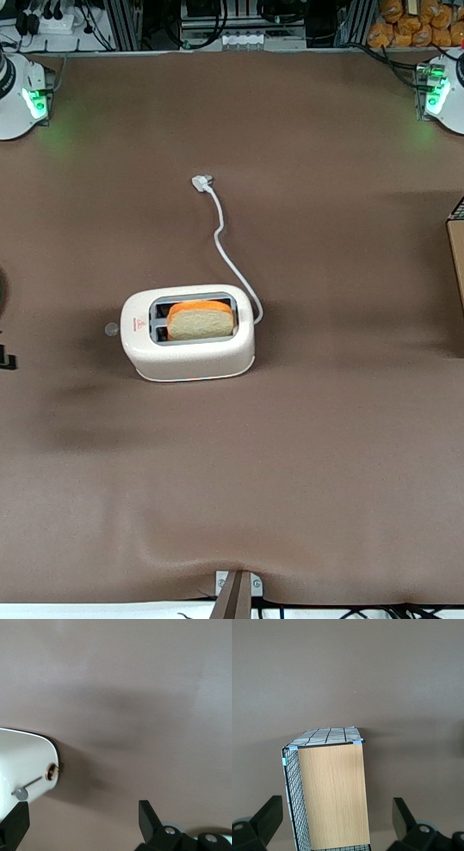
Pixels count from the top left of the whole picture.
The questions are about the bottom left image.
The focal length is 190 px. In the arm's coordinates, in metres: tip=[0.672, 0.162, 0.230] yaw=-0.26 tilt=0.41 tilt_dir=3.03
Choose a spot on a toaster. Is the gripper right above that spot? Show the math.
Toaster: at (3, 759)
Spot straight below the gripper: (139, 741)
Error right in the image ≈ -0.201 m
Error up in the image ≈ -0.016 m
Image right, in the arm's axes = (cos(yaw), sin(yaw)) = (cos(-0.26), sin(-0.26)) = (0.966, -0.257)
Image up, in the arm's axes = (-sin(yaw), cos(yaw)) = (0.257, 0.966)
Move = error right · image right + error up · image up = -0.201 · (0.966, -0.257) + (-0.016) · (0.257, 0.966) = (-0.198, 0.036) m
New position = tip + move = (0.672, 0.162) + (-0.198, 0.036) = (0.474, 0.198) m
Distance to move = √((-0.198)² + 0.036²) = 0.201 m
Lined up (within 0.02 m)? 0.201 ≥ 0.02, so no
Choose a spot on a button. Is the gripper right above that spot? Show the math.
Button: at (22, 793)
Spot straight below the gripper: (139, 741)
Error right in the image ≈ -0.165 m
Error up in the image ≈ -0.071 m
Image right, in the arm's axes = (cos(yaw), sin(yaw)) = (cos(-0.26), sin(-0.26)) = (0.966, -0.257)
Image up, in the arm's axes = (-sin(yaw), cos(yaw)) = (0.257, 0.966)
Move = error right · image right + error up · image up = -0.165 · (0.966, -0.257) + (-0.071) · (0.257, 0.966) = (-0.178, -0.026) m
New position = tip + move = (0.672, 0.162) + (-0.178, -0.026) = (0.494, 0.136) m
Distance to move = √((-0.178)² + (-0.026)²) = 0.180 m
Lined up (within 0.02 m)? 0.180 ≥ 0.02, so no
